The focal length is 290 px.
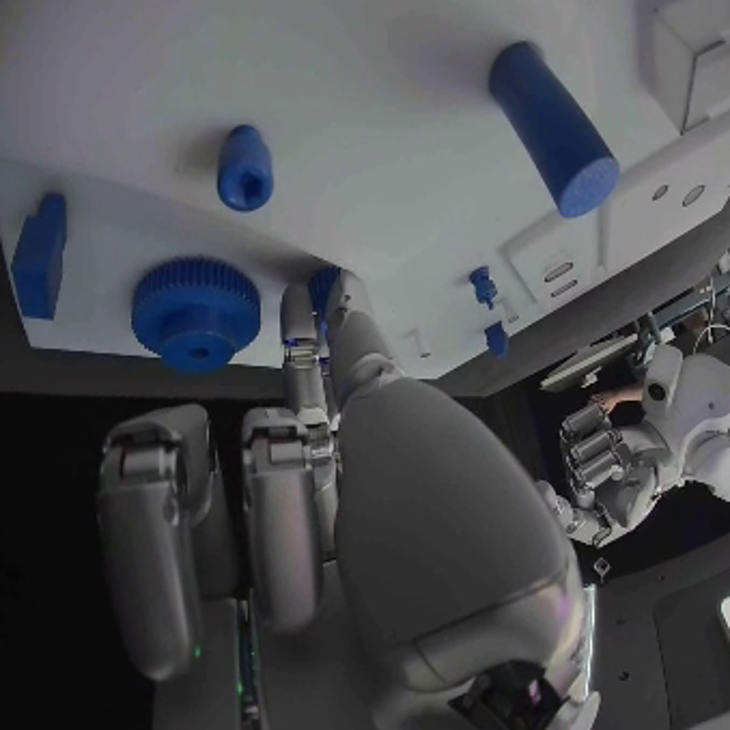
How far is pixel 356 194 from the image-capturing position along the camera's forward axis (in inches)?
3.57

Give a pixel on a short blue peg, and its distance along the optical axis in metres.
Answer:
(248, 169), 0.056 metres

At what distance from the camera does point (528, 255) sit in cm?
15.0

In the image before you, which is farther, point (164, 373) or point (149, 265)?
point (164, 373)

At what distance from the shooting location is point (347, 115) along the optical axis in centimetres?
6.5

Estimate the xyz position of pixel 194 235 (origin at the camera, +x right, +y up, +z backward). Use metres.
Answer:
(-0.064, 0.039, -0.095)

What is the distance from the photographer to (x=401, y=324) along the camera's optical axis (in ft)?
0.675

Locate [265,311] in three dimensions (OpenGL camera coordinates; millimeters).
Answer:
(-53, 23, -148)

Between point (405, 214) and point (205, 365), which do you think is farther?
point (205, 365)

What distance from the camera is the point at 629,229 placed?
0.142 m

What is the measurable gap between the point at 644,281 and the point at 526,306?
241mm

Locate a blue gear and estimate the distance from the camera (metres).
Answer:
[197,311], 0.109 metres

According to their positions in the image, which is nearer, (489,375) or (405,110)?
(405,110)

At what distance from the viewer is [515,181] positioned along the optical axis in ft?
0.352

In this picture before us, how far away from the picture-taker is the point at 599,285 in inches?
9.94

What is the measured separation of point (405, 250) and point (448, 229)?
2.3 centimetres

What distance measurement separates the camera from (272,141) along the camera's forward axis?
0.215ft

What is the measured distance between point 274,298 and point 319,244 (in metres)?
0.046

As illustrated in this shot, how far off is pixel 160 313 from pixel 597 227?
0.818 feet
